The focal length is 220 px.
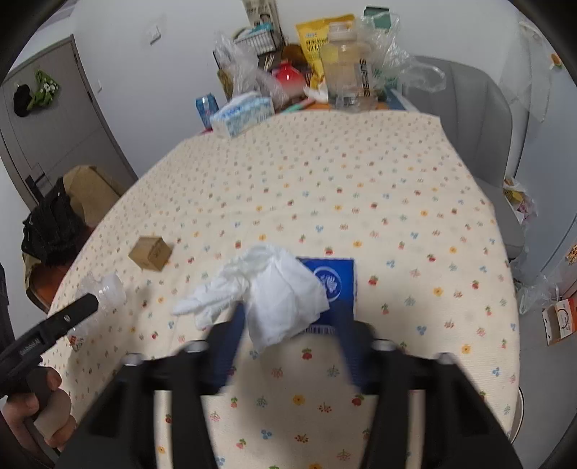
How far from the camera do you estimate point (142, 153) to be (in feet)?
4.213

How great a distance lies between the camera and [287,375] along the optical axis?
0.427 ft

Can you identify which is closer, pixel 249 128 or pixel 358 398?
pixel 358 398

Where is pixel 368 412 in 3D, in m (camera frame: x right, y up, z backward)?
(0.049, -0.101, -0.101)

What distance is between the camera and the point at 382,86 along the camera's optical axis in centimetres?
44.7

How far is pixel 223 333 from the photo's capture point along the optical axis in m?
0.087

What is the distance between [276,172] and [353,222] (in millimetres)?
145

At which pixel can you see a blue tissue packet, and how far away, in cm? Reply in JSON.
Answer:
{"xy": [333, 281], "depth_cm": 14.7}

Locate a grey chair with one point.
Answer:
(479,144)

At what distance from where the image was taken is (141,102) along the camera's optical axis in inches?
37.17

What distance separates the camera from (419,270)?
0.509ft

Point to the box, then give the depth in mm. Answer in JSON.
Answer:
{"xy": [150, 252], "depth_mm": 209}

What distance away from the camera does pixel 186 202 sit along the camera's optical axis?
30.8 cm

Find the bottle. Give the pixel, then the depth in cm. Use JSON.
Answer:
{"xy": [105, 288], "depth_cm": 14.9}

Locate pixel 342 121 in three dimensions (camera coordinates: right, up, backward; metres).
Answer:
(0.109, 0.255, -0.388)

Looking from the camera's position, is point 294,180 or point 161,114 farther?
point 161,114

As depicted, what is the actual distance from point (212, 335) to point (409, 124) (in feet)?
1.536

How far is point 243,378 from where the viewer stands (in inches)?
5.25

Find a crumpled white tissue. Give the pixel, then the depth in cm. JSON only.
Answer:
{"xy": [273, 295], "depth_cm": 12.6}

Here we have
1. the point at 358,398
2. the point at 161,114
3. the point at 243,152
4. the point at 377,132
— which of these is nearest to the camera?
the point at 358,398

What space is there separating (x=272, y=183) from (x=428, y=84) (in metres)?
0.501

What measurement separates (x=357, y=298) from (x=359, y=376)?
0.093 m
